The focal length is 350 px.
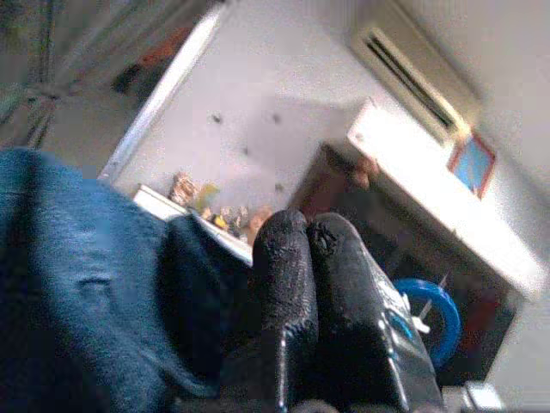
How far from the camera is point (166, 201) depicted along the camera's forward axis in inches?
45.62

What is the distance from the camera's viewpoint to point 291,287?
0.200ft

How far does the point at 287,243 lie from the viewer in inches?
2.73

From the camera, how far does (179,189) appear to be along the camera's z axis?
1.405 meters

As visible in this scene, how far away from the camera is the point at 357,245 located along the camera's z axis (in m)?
0.074

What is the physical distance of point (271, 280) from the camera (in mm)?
63

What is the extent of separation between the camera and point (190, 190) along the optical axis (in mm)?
1435

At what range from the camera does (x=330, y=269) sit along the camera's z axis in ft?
0.227

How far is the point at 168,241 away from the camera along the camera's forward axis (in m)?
0.135
